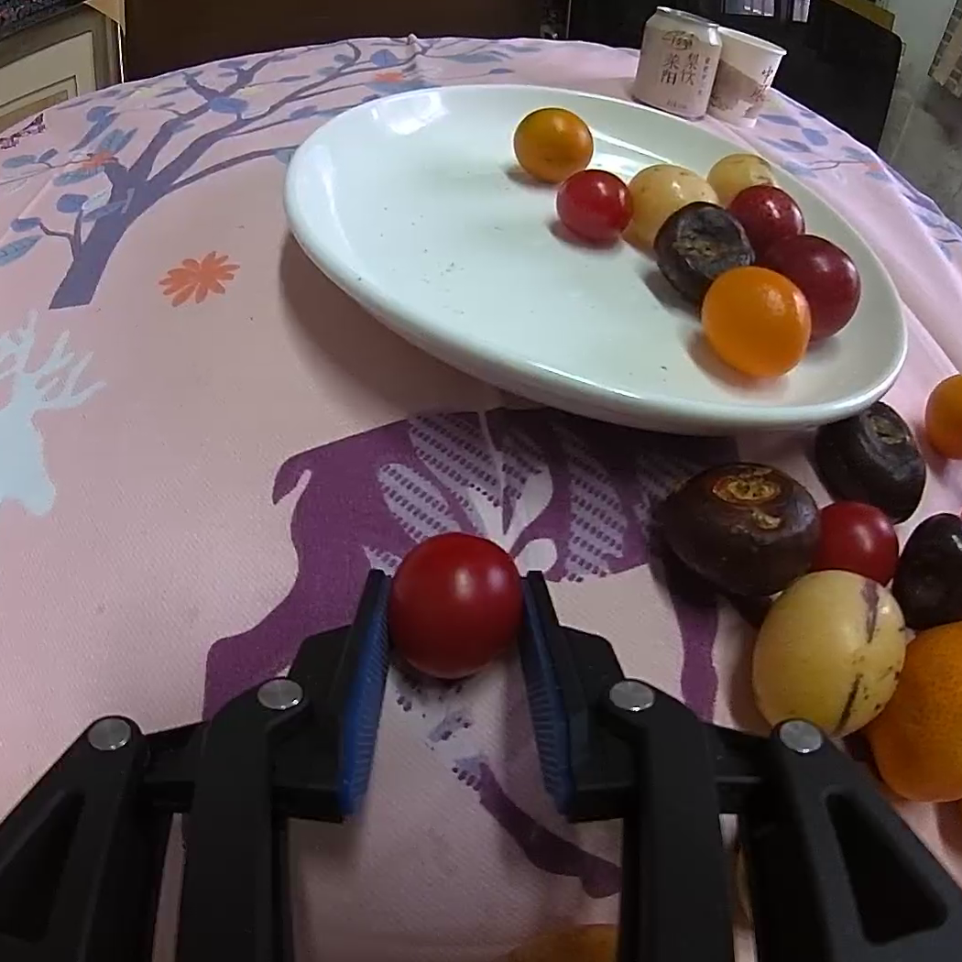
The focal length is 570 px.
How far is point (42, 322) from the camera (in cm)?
18.4
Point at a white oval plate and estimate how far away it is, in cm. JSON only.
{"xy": [425, 243], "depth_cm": 20.6}
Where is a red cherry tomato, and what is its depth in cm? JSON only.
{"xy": [457, 602], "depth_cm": 10.4}
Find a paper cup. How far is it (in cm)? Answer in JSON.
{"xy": [748, 75], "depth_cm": 35.1}
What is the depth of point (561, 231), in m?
0.22
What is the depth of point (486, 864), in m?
0.09
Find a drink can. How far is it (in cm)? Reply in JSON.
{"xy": [677, 64], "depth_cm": 34.3}
